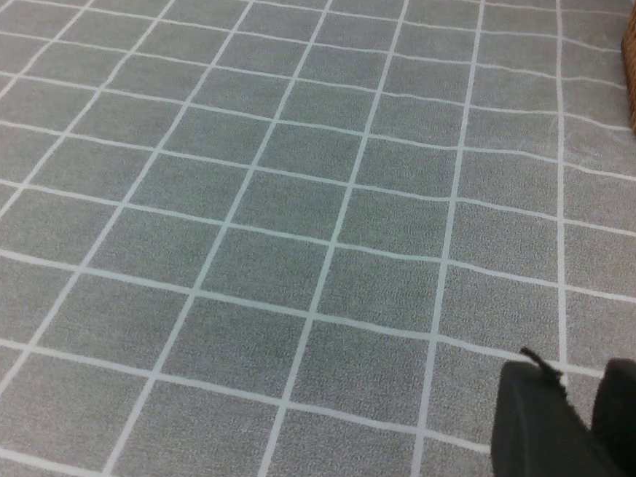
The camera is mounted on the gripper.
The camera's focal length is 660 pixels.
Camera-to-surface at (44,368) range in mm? 239
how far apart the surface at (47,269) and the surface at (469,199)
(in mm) 188
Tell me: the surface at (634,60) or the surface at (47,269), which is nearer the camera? surface at (47,269)
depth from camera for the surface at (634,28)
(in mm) 381
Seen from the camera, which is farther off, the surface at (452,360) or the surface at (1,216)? surface at (1,216)
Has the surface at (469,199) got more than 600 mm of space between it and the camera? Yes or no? no
